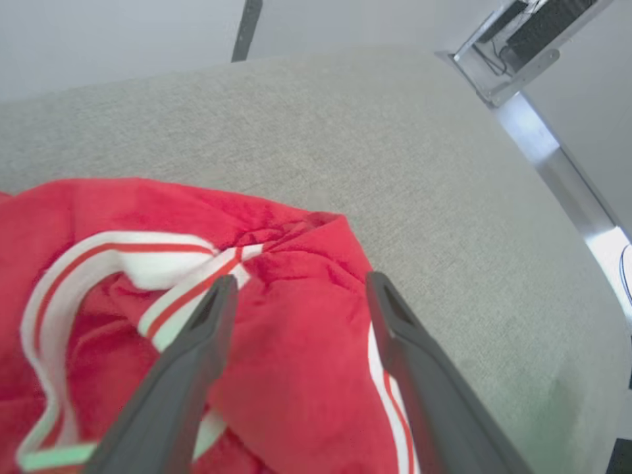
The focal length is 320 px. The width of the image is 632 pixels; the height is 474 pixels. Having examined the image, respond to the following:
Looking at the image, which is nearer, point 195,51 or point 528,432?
point 528,432

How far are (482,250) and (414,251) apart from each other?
94 mm

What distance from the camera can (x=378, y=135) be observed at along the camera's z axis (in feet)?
1.030

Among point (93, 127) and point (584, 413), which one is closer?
point (93, 127)

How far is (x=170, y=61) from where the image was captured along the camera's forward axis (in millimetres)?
381

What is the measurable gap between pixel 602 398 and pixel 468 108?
1.209 feet

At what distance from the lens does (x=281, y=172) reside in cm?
24.0

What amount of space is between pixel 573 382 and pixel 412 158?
26.8 cm

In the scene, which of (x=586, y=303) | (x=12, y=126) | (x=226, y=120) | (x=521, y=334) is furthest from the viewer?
(x=586, y=303)

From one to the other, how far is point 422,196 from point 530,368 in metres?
0.179

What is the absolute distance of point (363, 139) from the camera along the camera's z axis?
0.987ft

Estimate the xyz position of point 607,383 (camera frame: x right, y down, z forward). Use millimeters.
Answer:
(311, 156, 342)

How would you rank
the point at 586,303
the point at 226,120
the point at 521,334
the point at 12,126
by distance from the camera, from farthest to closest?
the point at 586,303
the point at 521,334
the point at 226,120
the point at 12,126

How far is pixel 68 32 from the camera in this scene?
285mm

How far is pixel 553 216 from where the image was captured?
42.7 cm

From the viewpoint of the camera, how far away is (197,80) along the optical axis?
0.786 feet

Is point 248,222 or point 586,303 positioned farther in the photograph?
point 586,303

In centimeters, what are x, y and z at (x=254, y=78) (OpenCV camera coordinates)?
(-5.3, -13.7, 27.1)

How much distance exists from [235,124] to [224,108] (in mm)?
16

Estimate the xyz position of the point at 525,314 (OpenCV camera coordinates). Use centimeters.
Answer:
(20.0, 7.4, 31.3)

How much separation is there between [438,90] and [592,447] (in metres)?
0.419

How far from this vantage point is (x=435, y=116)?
384mm

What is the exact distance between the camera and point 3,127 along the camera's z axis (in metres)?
0.166
